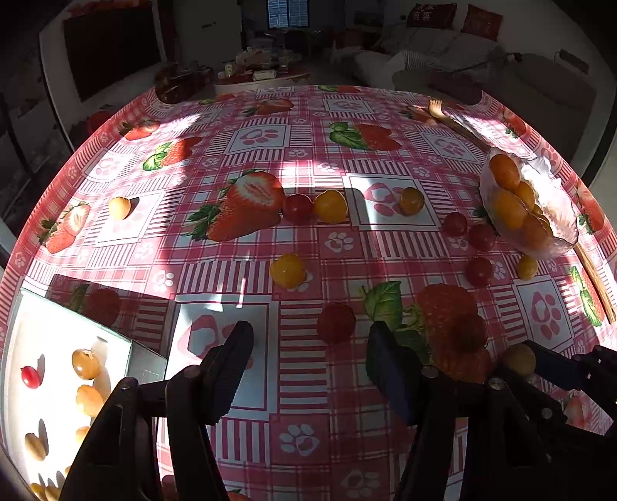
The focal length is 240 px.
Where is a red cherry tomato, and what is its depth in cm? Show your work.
Pixel: (296, 205)
Edge pixels: (297, 193), (297, 224)
Apparent span = 224 - 193 = 31 px
Actual span ~ 2.2 cm
Depth = focal length * actual span / apparent span = 240 * 2.2 / 31 = 17.0 cm
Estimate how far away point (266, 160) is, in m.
0.220
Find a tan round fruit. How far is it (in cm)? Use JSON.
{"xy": [118, 205], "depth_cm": 17.2}
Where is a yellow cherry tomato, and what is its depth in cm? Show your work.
Pixel: (288, 272)
Edge pixels: (274, 281), (302, 261)
Apparent span = sqrt((302 - 274)**2 + (281 - 261)**2) = 34 px
Actual span ~ 2.0 cm
Depth = focal length * actual span / apparent span = 240 * 2.0 / 34 = 14.1 cm
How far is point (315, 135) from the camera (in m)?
0.254
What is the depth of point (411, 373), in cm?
7.4
